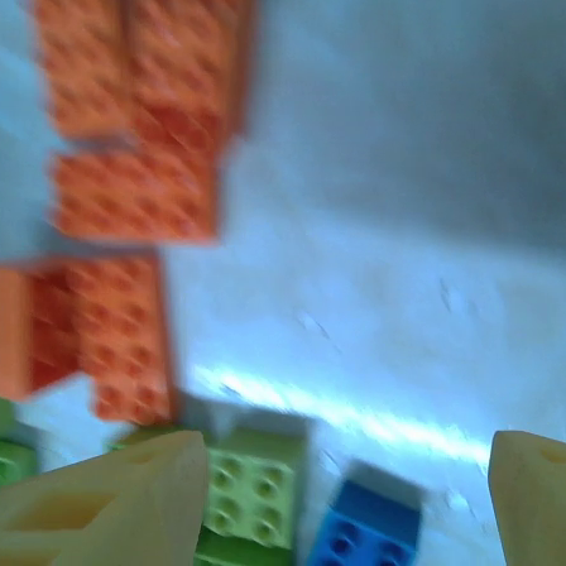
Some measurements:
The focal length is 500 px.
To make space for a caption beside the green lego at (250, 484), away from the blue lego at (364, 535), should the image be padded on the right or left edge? left
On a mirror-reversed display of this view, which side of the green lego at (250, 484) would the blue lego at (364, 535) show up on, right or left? left
